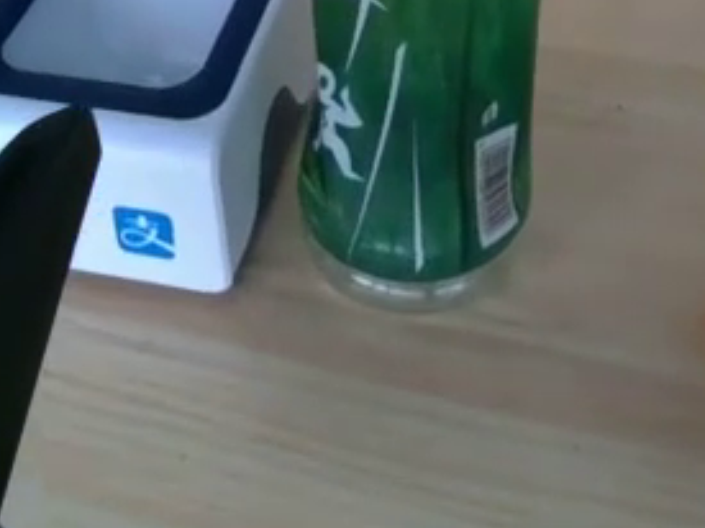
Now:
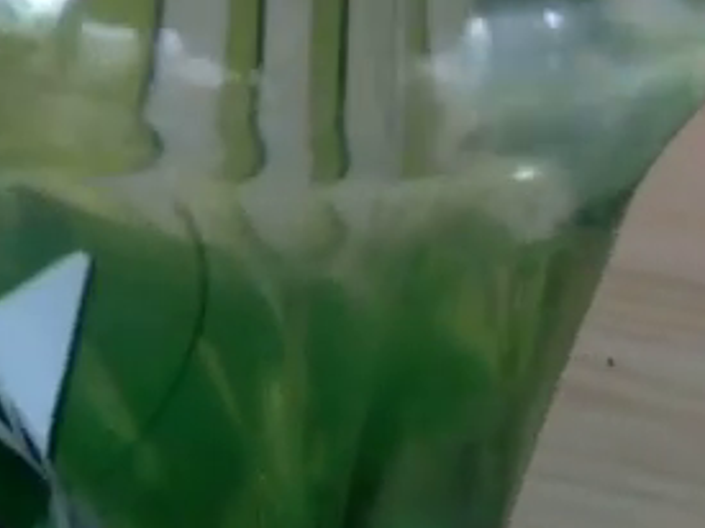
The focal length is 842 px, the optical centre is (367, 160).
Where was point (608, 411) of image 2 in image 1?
[617, 134]
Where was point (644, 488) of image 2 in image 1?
[636, 170]
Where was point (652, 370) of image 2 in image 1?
[648, 114]
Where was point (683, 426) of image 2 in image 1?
[665, 141]
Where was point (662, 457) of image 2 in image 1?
[650, 156]
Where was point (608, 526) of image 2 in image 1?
[612, 186]
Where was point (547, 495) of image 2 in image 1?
[574, 172]
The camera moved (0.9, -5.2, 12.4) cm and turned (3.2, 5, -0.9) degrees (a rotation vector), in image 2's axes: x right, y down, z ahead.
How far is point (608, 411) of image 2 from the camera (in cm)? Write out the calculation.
In image 1: (617, 134)
Lens distortion: small
With the camera's turn undone = (617, 134) rotated by (-3.2, -5, 0.9) degrees = (539, 184)
Disparity in y = 184 - 411 = -227 px
Pixels from centre = 184 - 160 = 24 px
Depth = (focal length × move down - pixels from centre × move ahead) / disparity = (842 × (-5.2) - 24 × 12.4) / (-227) = (-4378.4 - 297.6) / (-227) = -4676 / (-227) = 20.6 cm
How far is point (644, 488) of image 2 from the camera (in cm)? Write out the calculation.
In image 1: (636, 170)
Lens distortion: small
With the camera's turn undone = (636, 170) rotated by (-3.2, -5, 0.9) degrees = (557, 220)
Disparity in y = 220 - 488 = -268 px
Pixels from centre = 220 - 160 = 60 px
Depth = (focal length × move down - pixels from centre × move ahead) / disparity = (842 × (-5.2) - 60 × 12.4) / (-268) = (-4378.4 - 744) / (-268) = -5122.4 / (-268) = 19.1 cm
